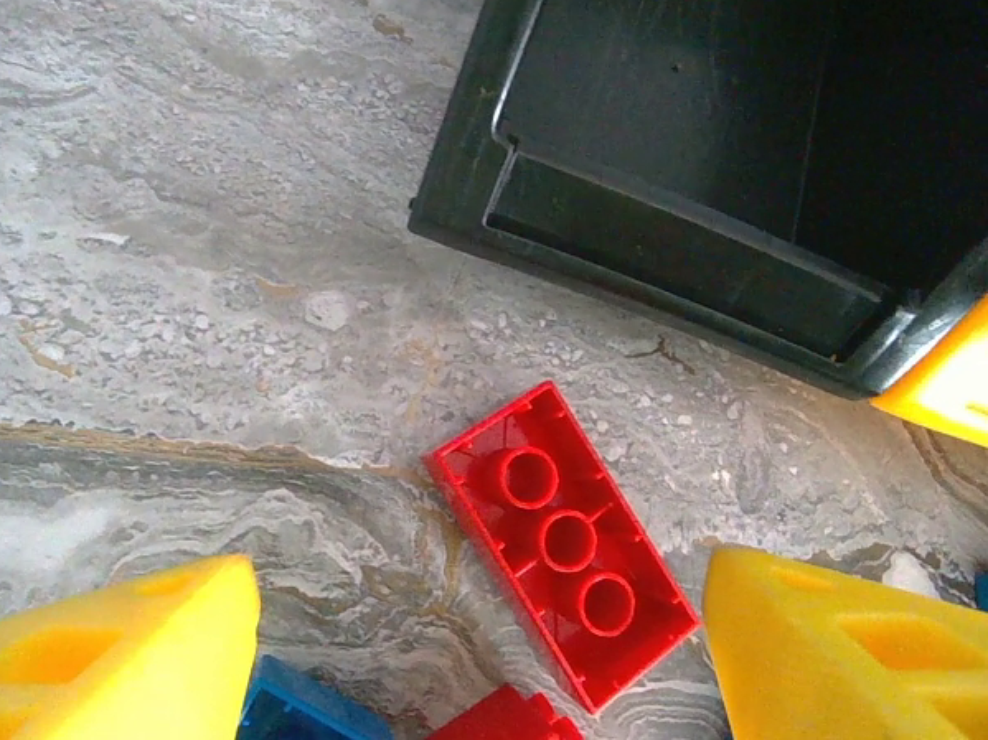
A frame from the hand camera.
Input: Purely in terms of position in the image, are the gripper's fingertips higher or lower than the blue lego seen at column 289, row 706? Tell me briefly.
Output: The gripper's fingertips are higher in the image.
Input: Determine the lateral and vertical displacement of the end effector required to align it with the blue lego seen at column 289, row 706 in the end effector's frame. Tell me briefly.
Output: Shift 3.5 centimetres left and 4.3 centimetres down.
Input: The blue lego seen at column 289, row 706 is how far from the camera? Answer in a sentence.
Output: The camera is 12.2 centimetres from the blue lego seen at column 289, row 706.
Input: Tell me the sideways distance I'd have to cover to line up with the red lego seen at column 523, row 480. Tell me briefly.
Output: From here, 1.1 centimetres right.
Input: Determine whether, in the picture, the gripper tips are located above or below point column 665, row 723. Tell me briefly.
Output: In the picture, the gripper tips are above point column 665, row 723.
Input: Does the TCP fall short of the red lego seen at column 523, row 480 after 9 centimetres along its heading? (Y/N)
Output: N.
